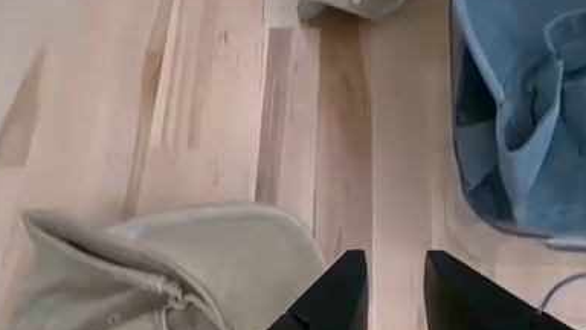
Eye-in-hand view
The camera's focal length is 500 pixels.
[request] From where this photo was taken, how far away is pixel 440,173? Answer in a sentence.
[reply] In camera coordinates, pixel 440,173 has a depth of 36.7 centimetres.
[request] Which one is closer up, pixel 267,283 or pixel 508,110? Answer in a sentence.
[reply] Between pixel 267,283 and pixel 508,110, the one more in the foreground is pixel 508,110.
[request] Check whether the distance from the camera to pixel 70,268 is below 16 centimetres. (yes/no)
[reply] No
